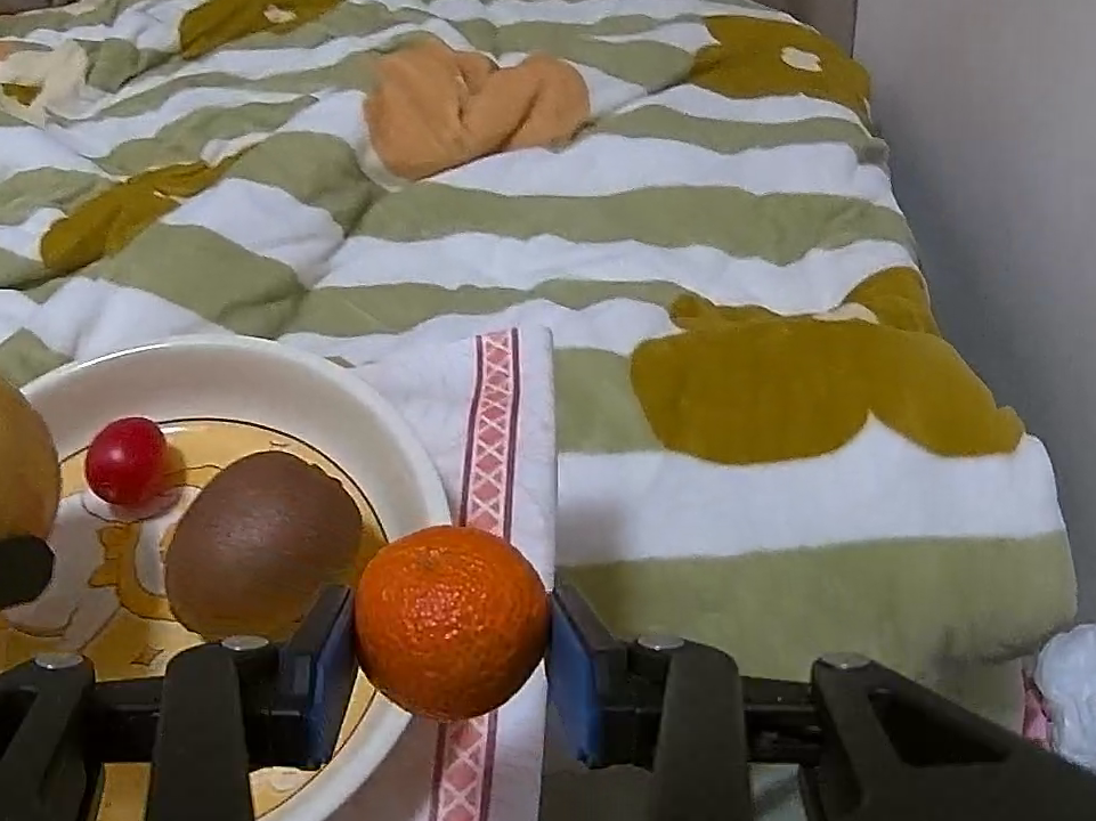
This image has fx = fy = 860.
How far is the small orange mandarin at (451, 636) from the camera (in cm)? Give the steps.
Physical size: about 3.1 cm
Endpoints: (451, 526), (451, 720)
Size in the image = 720 - 526 = 194 px
Distance = focal length * physical size / size in the image = 860 * 3.1 / 194 = 13.7 cm
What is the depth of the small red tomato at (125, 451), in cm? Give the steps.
Physical size: about 3.1 cm
Endpoints: (125, 417), (125, 506)
Size in the image = 506 - 417 = 89 px
Distance = focal length * physical size / size in the image = 860 * 3.1 / 89 = 30.0 cm
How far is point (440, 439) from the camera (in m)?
0.312
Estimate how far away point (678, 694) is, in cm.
8.7
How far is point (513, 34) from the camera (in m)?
0.925
